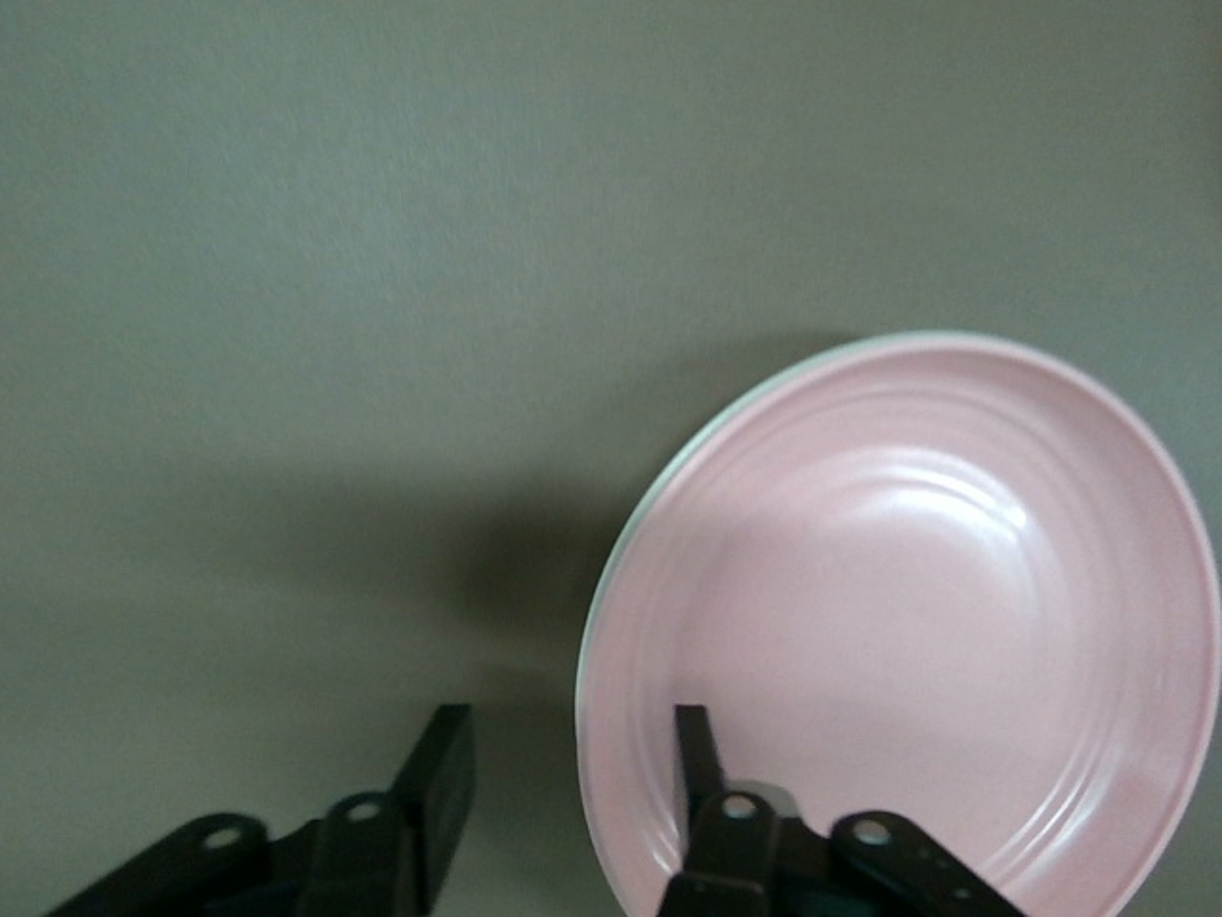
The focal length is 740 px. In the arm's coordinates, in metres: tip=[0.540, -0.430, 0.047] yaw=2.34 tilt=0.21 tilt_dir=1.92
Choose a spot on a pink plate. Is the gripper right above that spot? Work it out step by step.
Pink plate: pixel (919, 629)
Going straight down, the gripper lands at: (548, 654)
Gap right in the picture ~ 0.113 m
Gap up in the picture ~ 0.000 m
Picture right, in the arm's axes = (cos(yaw), sin(yaw)) = (cos(2.34), sin(2.34)) = (-0.696, 0.718)
Picture up, in the arm's axes = (-sin(yaw), cos(yaw)) = (-0.718, -0.696)
Move = gap right * picture right + gap up * picture up = 0.113 * (-0.696, 0.718) + 0.000 * (-0.718, -0.696) = (-0.079, 0.081) m
Target = tip + move = (0.540, -0.430) + (-0.079, 0.081) = (0.461, -0.349) m
Length of the move = sqrt((-0.079)**2 + 0.081**2) = 0.113 m
Lined up (within 0.02 m)? 0.113 >= 0.02, so no
